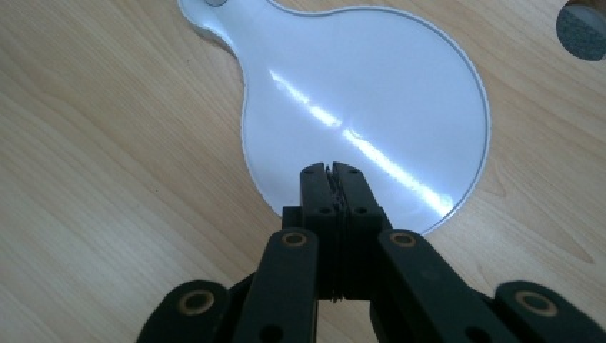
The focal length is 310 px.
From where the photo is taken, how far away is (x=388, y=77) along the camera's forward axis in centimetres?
21.7

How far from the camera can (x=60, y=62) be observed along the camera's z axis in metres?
0.245

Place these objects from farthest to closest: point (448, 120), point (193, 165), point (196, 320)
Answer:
point (193, 165) → point (448, 120) → point (196, 320)

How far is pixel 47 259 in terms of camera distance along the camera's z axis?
0.239 meters

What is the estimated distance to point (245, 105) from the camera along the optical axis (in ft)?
0.719

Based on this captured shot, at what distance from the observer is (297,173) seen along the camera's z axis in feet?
0.707

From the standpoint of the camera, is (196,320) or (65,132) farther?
(65,132)

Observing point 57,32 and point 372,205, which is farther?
point 57,32

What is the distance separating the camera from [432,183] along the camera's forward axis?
8.28 inches

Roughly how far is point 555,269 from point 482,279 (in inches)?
1.94

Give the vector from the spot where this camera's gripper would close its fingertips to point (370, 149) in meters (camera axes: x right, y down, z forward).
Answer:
(0.038, -0.022, 0.102)

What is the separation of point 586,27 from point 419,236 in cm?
25.4

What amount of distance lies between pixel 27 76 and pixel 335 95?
0.805 ft

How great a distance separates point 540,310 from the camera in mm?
51

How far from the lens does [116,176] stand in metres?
0.237

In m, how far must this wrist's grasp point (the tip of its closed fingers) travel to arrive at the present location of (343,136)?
0.110

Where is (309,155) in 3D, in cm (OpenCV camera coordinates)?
(0.5, -1.1, 21.6)

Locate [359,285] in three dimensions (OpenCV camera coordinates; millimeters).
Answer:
(15, 30, 82)

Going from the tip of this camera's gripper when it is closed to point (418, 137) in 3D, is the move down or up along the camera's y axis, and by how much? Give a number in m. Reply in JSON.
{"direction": "up", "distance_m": 0.029}

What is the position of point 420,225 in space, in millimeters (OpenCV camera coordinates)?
(80, 36, 208)

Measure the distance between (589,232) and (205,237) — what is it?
0.884 ft

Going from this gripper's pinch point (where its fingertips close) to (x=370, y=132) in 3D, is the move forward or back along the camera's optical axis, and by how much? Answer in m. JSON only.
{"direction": "forward", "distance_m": 0.103}

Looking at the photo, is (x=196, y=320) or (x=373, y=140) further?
(x=373, y=140)

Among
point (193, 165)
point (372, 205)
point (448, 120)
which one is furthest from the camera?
point (193, 165)

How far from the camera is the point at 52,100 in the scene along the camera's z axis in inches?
9.62

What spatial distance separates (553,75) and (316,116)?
0.171m

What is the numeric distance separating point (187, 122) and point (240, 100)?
44 millimetres
